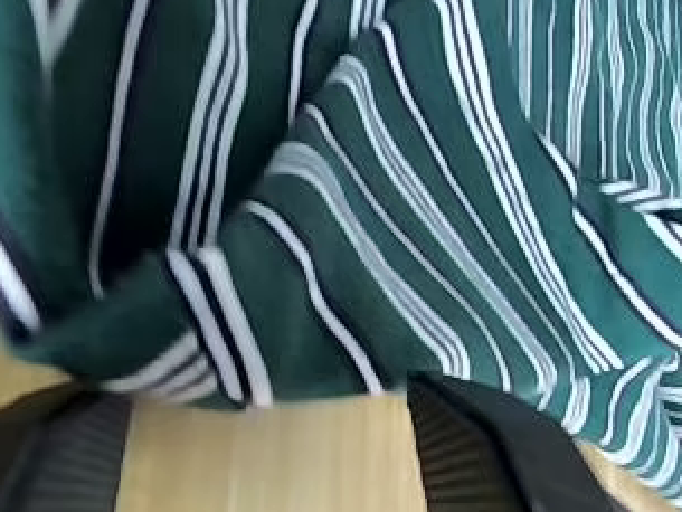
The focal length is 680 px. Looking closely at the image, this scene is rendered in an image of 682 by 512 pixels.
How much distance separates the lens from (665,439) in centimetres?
26.1

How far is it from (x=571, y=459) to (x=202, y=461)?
0.071 metres

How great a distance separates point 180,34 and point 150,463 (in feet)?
0.249

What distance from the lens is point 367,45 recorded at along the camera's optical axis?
0.509ft

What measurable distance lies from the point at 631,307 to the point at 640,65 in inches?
5.13

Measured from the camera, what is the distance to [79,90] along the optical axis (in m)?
0.106

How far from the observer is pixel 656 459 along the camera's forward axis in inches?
10.09

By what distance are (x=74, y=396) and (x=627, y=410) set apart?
199mm

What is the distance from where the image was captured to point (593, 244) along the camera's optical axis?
21.1cm

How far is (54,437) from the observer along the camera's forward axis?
0.067 metres

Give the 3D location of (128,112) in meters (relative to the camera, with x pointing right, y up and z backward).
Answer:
(-0.035, 0.024, -0.112)

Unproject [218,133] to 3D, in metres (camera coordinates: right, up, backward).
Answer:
(-0.022, 0.022, -0.123)

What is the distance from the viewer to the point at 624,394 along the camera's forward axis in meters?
0.230

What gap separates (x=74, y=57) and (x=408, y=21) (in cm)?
8.3

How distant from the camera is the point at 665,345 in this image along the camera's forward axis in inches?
8.90

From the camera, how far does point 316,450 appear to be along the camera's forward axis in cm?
14.6

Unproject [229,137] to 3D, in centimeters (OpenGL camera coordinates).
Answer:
(-2.0, 2.2, -12.5)
